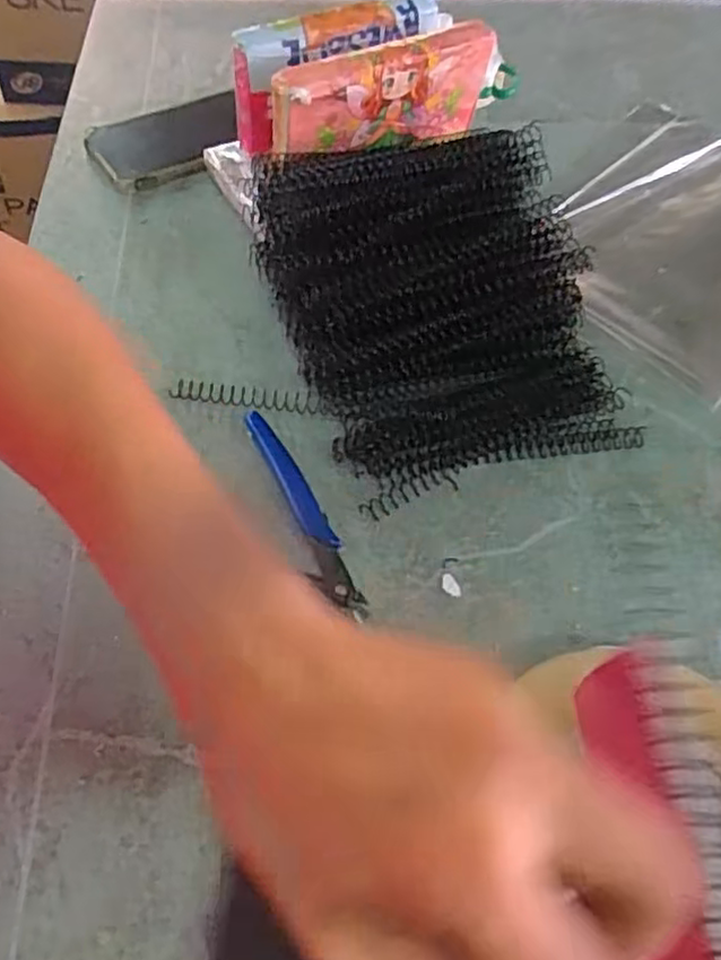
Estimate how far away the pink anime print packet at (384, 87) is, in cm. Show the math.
Edges: (271, 129), (489, 69)
Physical size ≈ 15.1 cm
Apparent size = √((489 - 271)² + (129 - 69)²) = 226 px
Focal length ≈ 730 px
Distance = focal length · physical size / apparent size = 730 · 15.1 / 226 = 48.8 cm
